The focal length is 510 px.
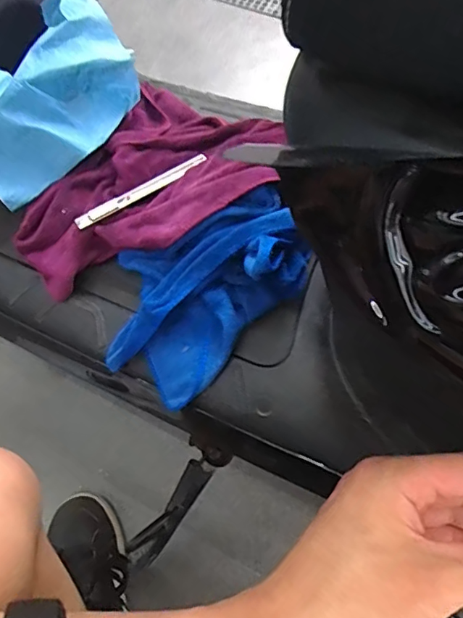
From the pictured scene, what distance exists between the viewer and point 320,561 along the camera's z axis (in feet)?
0.739

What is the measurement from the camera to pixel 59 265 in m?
0.472

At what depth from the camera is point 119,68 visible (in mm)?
492

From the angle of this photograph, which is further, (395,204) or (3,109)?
(3,109)

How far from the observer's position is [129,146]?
49.5 cm

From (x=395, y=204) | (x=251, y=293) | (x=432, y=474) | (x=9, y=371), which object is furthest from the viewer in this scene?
(x=9, y=371)

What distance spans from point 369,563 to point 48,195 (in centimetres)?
43.2

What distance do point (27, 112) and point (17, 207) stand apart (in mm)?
91

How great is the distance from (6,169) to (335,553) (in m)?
0.453

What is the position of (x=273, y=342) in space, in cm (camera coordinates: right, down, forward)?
(3.5, 2.8, 42.7)

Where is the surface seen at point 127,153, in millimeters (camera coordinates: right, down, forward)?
(-100, -150, 492)

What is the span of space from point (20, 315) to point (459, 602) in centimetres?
44.2

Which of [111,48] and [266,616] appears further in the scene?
[111,48]

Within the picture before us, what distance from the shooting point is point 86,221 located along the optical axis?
0.458 metres

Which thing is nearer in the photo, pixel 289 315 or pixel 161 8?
pixel 289 315

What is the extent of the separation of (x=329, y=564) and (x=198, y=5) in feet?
4.486

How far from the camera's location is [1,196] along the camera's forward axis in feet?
1.636

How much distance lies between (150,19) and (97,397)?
962 mm

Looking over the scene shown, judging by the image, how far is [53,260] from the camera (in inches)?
18.70

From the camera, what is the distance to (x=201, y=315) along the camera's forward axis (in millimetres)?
440

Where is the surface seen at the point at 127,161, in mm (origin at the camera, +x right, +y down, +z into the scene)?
(-99, -140, 484)

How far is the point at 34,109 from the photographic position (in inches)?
19.34

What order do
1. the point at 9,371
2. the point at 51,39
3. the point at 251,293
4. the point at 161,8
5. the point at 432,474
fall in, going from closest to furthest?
the point at 432,474 → the point at 251,293 → the point at 51,39 → the point at 9,371 → the point at 161,8
